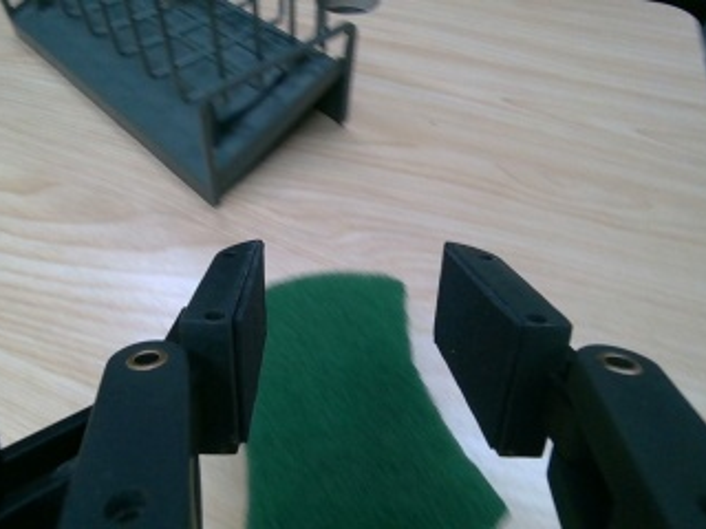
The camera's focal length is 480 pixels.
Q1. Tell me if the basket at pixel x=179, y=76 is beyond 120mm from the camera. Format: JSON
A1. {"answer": true}

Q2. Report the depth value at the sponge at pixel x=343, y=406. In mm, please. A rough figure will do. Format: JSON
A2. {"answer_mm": 147}

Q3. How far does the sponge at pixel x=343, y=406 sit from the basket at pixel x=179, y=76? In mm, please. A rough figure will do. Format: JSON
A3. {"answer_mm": 195}

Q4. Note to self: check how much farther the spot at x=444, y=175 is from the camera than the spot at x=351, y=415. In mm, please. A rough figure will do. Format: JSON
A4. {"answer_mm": 108}

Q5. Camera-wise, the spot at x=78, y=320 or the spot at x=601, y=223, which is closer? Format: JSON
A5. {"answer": "spot at x=78, y=320"}

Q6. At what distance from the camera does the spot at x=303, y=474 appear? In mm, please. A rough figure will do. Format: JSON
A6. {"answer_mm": 134}

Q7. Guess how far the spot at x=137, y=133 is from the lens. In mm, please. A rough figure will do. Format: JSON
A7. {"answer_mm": 244}

